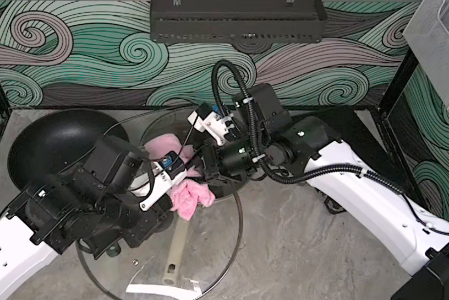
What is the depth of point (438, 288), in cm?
42.9
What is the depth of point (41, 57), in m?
1.16
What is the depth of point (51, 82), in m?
1.20
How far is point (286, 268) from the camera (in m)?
0.91
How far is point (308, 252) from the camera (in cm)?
93.7
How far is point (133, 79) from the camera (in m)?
1.19
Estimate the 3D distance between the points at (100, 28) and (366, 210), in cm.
82.2
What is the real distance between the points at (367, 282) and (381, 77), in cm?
61.4
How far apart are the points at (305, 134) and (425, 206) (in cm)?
72.5
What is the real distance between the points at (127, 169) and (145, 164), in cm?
2.9
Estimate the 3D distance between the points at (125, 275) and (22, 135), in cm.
49.3
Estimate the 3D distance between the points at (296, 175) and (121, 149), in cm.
25.2
